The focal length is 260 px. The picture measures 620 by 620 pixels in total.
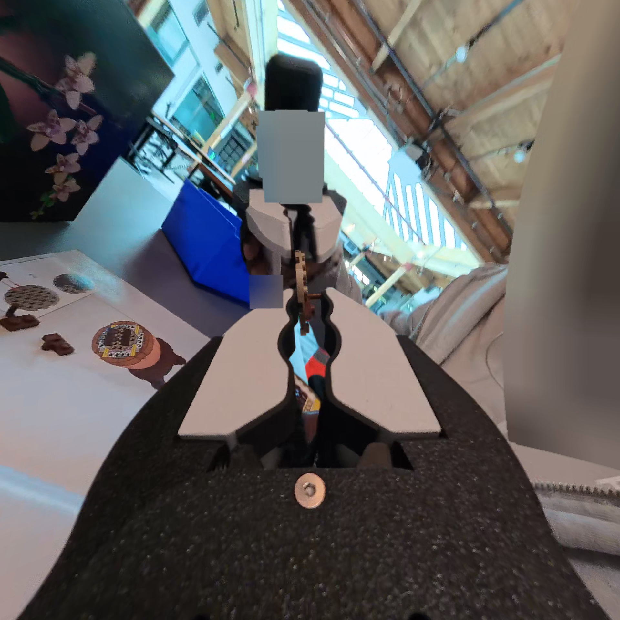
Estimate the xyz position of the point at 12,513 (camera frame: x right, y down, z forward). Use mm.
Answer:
(-115, 79, 101)

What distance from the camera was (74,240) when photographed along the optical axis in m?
0.27

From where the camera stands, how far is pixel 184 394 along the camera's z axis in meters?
0.07

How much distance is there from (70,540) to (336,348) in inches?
2.94

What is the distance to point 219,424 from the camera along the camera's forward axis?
6.6 centimetres

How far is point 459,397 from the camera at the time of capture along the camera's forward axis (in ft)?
0.23

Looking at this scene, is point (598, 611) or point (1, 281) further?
point (1, 281)

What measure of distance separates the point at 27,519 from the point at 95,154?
0.28 meters

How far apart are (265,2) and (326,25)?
1423 millimetres

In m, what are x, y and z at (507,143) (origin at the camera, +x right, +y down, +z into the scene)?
(2.409, -2.024, 3.168)

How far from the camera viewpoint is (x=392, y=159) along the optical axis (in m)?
3.75

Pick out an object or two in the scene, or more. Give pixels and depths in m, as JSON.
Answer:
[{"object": "counter", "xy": [134, 208], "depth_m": 0.468}]

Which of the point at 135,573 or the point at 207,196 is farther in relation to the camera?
the point at 207,196

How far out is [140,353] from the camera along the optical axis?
0.702ft

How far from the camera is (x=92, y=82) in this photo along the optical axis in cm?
19.1

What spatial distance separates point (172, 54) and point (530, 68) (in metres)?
5.48

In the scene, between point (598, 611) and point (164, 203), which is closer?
point (598, 611)

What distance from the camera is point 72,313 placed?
0.641ft
